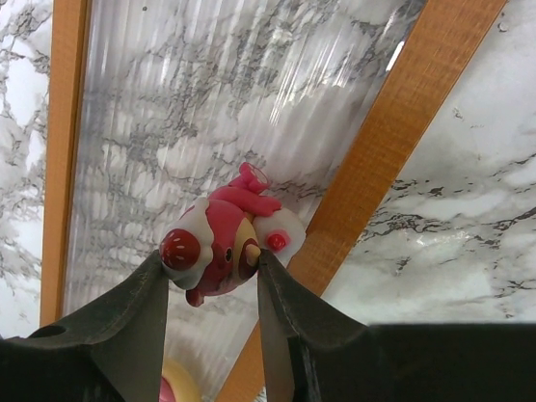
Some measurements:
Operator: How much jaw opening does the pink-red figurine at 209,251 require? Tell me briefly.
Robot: Somewhere near 3.4 cm.
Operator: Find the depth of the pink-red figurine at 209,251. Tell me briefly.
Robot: Maybe 12.6 cm.
